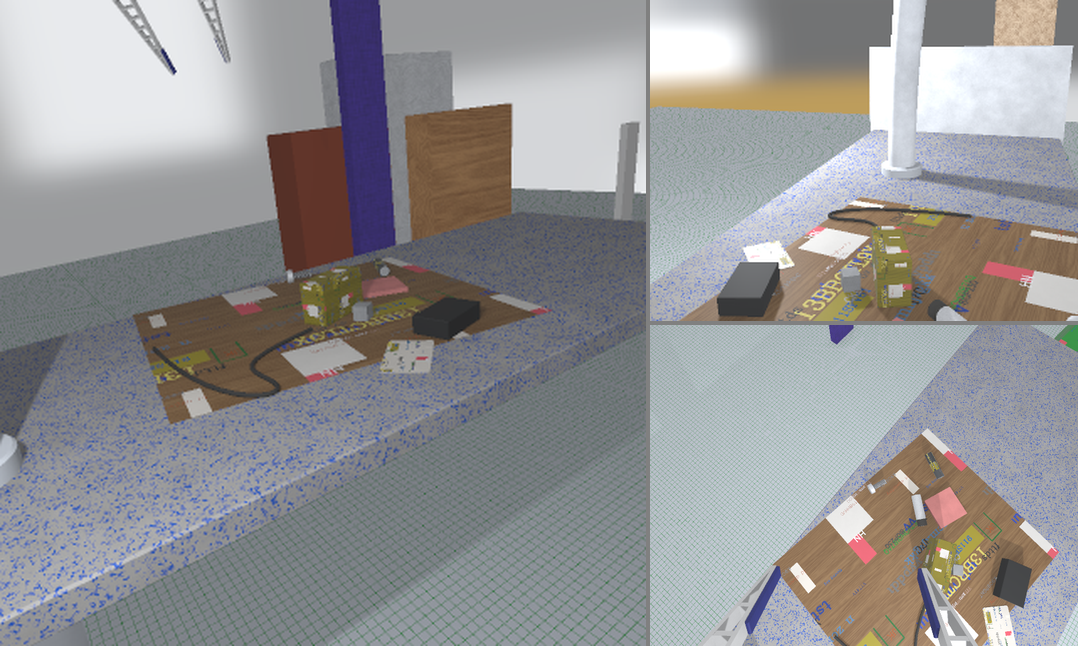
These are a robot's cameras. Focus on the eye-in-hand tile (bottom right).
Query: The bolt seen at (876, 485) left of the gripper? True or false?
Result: false
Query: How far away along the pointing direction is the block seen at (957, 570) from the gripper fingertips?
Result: 24.7 cm or so.
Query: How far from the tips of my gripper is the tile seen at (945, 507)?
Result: 40.3 cm.
